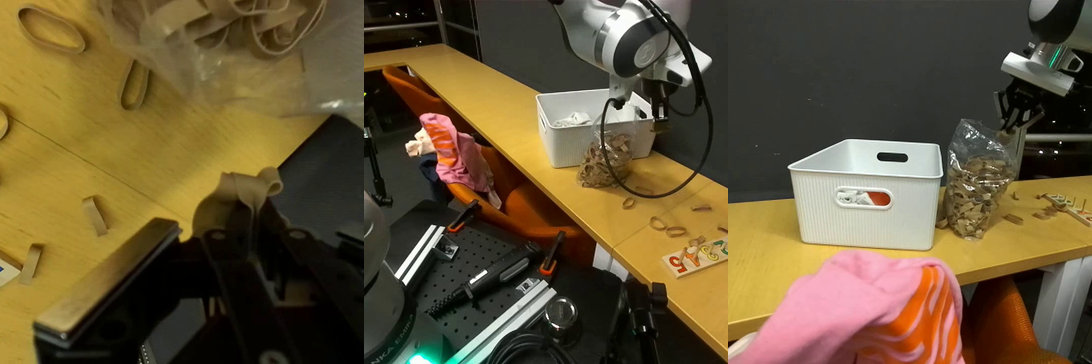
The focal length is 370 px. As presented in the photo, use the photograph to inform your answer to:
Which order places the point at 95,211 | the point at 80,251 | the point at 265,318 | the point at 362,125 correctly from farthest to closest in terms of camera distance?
the point at 80,251 → the point at 95,211 → the point at 362,125 → the point at 265,318

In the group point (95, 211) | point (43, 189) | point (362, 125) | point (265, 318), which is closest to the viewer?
point (265, 318)

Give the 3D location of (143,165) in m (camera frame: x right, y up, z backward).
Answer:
(-0.042, 0.017, -0.399)

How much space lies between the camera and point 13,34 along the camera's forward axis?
11.39 inches

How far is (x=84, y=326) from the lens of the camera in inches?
3.33

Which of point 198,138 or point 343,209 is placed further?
point 343,209

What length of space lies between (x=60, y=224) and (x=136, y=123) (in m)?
0.14

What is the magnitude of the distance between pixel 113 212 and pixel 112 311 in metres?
0.33

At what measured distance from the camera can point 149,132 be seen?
1.242 feet

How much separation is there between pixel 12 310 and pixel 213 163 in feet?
0.99

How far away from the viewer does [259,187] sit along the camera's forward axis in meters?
0.16

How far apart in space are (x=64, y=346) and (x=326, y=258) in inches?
2.86

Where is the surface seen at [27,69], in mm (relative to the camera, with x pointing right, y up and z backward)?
(-127, 92, -306)

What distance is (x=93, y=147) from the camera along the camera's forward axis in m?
0.37

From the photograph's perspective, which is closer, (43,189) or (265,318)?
(265,318)

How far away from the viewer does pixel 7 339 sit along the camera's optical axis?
0.48 metres

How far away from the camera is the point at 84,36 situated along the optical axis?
308mm

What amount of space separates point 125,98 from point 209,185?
15.3 cm

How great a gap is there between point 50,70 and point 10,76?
0.03 meters

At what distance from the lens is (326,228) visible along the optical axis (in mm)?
453

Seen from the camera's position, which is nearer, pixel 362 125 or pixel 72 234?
pixel 362 125

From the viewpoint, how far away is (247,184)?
164 millimetres

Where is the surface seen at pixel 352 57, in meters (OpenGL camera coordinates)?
(0.136, 0.099, -0.294)
